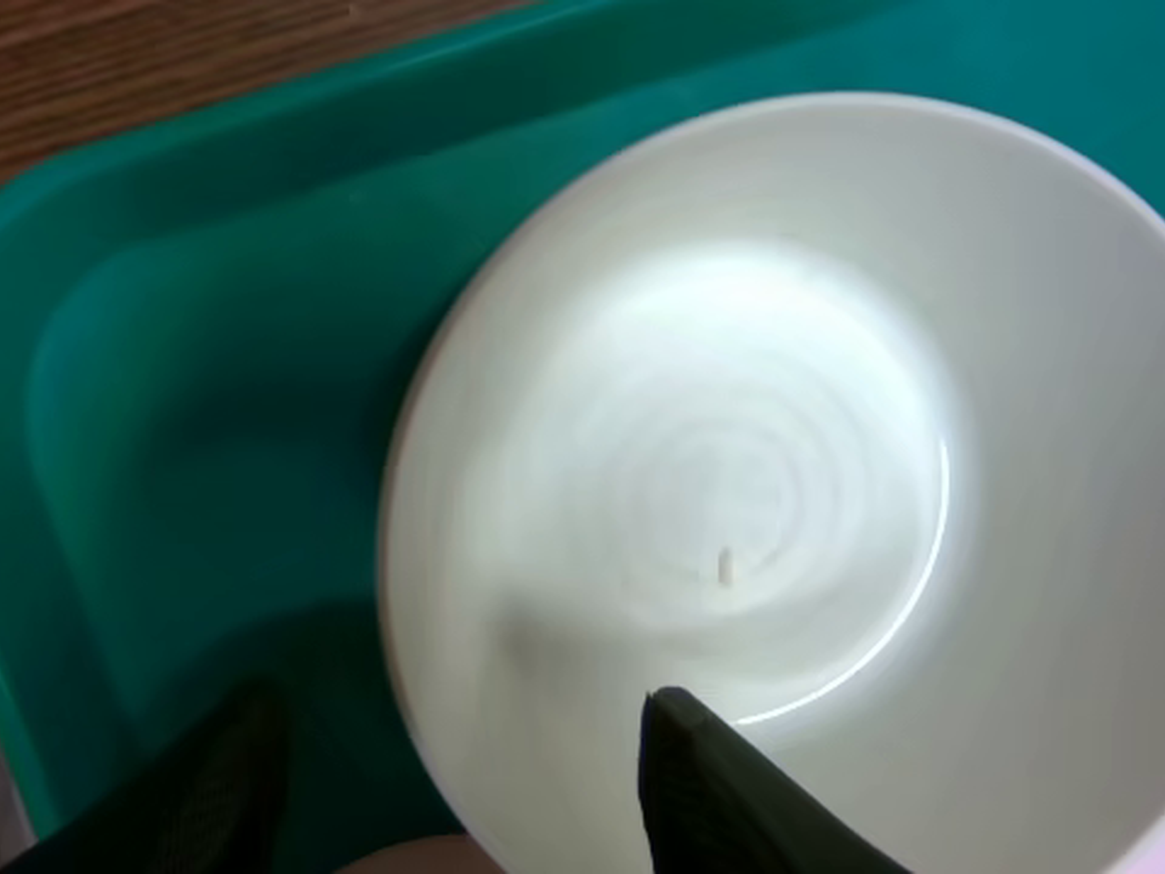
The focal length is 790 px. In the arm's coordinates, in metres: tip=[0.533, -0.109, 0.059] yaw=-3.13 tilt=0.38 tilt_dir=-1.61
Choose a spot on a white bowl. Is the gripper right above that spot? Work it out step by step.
White bowl: at (814, 474)
Where the gripper would land: (461, 641)
Error right in the picture ≈ 0.065 m
Error up in the picture ≈ 0.024 m
Picture right, in the arm's axes = (cos(yaw), sin(yaw)) = (cos(-3.13), sin(-3.13)) = (-1.000, -0.012)
Picture up, in the arm's axes = (-sin(yaw), cos(yaw)) = (0.012, -1.000)
Move = error right · picture right + error up · picture up = 0.065 · (-1.000, -0.012) + 0.024 · (0.012, -1.000) = (-0.065, -0.025) m
Target = tip + move = (0.533, -0.109) + (-0.065, -0.025) = (0.468, -0.134) m
Length of the move = √((-0.065)² + (-0.025)²) = 0.070 m
Lined up (within 0.02 m)? 0.070 ≥ 0.02, so no
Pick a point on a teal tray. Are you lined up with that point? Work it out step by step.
Teal tray: at (188, 292)
Where the gripper would land: (461, 641)
Error right in the picture ≈ -0.051 m
Error up in the picture ≈ 0.056 m
Picture right, in the arm's axes = (cos(yaw), sin(yaw)) = (cos(-3.13), sin(-3.13)) = (-1.000, -0.012)
Picture up, in the arm's axes = (-sin(yaw), cos(yaw)) = (0.012, -1.000)
Move = error right · picture right + error up · picture up = -0.051 · (-1.000, -0.012) + 0.056 · (0.012, -1.000) = (0.052, -0.055) m
Target = tip + move = (0.533, -0.109) + (0.052, -0.055) = (0.585, -0.164) m
Length of the move = √(0.052² + (-0.055)²) = 0.076 m
Lined up (within 0.02 m)? 0.076 ≥ 0.02, so no
